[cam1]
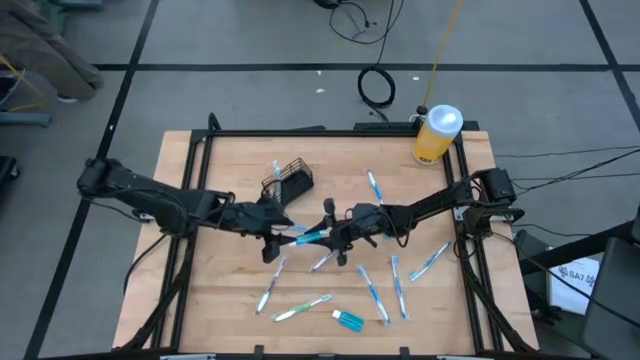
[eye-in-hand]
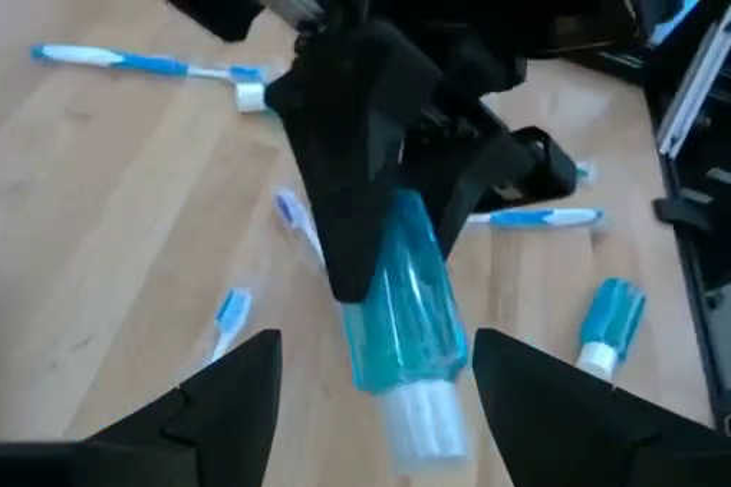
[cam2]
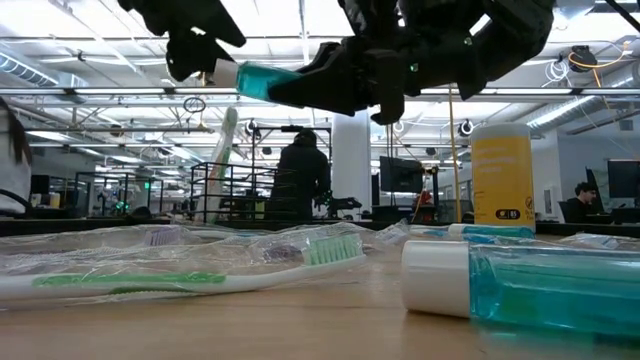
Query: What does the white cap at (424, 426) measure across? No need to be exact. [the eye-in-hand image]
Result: roughly 2cm
